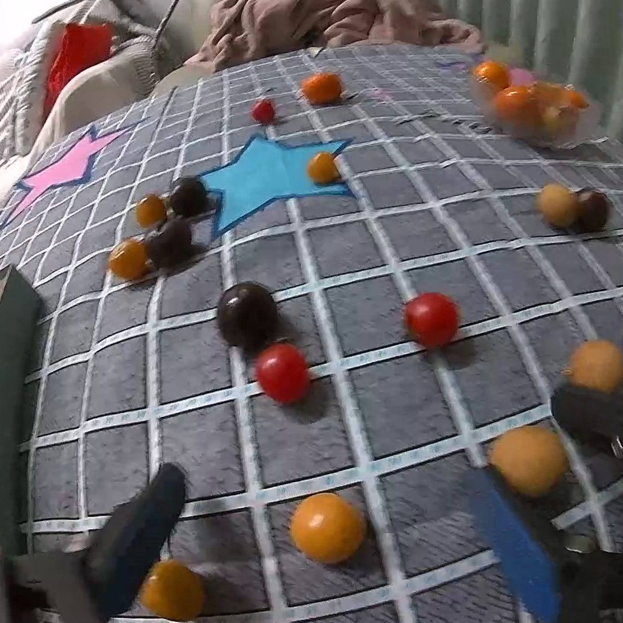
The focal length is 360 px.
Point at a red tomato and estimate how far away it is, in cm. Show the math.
Position in the image: (282, 375)
Edge pixels: (269, 346), (296, 400)
Size in the image = √((296 − 269)² + (400 − 346)²) = 60 px
Actual size ≈ 2.1 cm
Depth = focal length × actual size / size in the image = 360 × 2.1 / 60 = 12.6 cm
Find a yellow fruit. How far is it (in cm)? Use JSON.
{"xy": [171, 593], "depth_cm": 8.8}
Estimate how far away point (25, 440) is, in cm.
13.4
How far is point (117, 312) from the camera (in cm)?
16.7
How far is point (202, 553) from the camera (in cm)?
10.9
